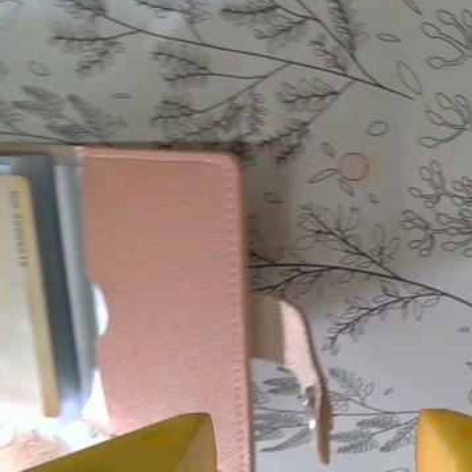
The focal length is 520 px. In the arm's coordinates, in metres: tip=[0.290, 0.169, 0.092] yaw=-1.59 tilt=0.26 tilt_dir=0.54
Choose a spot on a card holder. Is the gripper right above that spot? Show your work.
Card holder: at (178, 344)
Going straight down, the gripper lands at: (347, 294)
Offset right in the picture ≈ -0.052 m
Offset up in the picture ≈ -0.012 m
Picture right, in the arm's axes = (cos(yaw), sin(yaw)) = (cos(-1.59), sin(-1.59)) = (-0.019, -1.000)
Picture up, in the arm's axes = (-sin(yaw), cos(yaw)) = (1.000, -0.019)
Move = offset right × picture right + offset up × picture up = -0.052 × (-0.019, -1.000) + (-0.012) × (1.000, -0.019) = (-0.011, 0.052) m
New position = tip + move = (0.290, 0.169) + (-0.011, 0.052) = (0.279, 0.221) m
Length of the move = √((-0.011)² + 0.052²) = 0.053 m
Lined up (within 0.02 m)? 0.053 ≥ 0.02, so no
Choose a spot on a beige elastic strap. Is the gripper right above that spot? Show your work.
Beige elastic strap: at (281, 328)
Going straight down, the gripper lands at: (347, 294)
Offset right in the picture ≈ -0.018 m
Offset up in the picture ≈ -0.004 m
Picture right, in the arm's axes = (cos(yaw), sin(yaw)) = (cos(-1.59), sin(-1.59)) = (-0.019, -1.000)
Picture up, in the arm's axes = (-sin(yaw), cos(yaw)) = (1.000, -0.019)
Move = offset right × picture right + offset up × picture up = -0.018 × (-0.019, -1.000) + (-0.004) × (1.000, -0.019) = (-0.004, 0.018) m
New position = tip + move = (0.290, 0.169) + (-0.004, 0.018) = (0.286, 0.187) m
Length of the move = √((-0.004)² + 0.018²) = 0.018 m
Lined up (within 0.02 m)? 0.018 < 0.02, so yes
